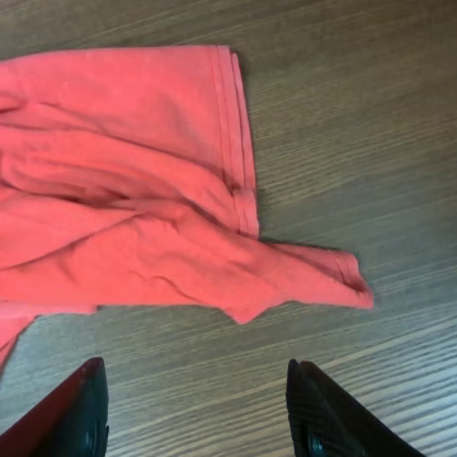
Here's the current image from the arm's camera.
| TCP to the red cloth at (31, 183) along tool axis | 225 millimetres |
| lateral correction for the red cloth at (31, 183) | left |
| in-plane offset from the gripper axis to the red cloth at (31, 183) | 135 millimetres to the left, 28 millimetres down |
